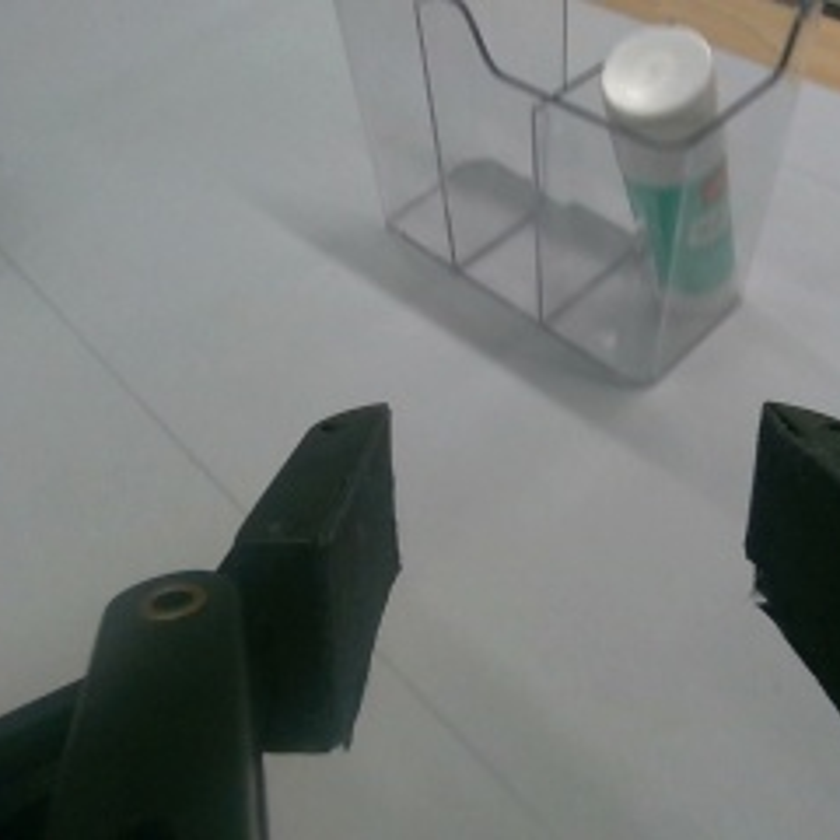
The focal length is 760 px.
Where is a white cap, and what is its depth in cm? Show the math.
Location: (659, 89)
Edges: (603, 82), (715, 82)
Span in the image = 715 - 603 = 112 px
Actual span ≈ 2.5 cm
Depth = focal length * actual span / span in the image = 760 * 2.5 / 112 = 17.0 cm
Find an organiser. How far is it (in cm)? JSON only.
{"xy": [509, 166], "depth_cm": 21.3}
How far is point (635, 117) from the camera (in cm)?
17.3
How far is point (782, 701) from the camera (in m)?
0.179
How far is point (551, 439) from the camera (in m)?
0.228
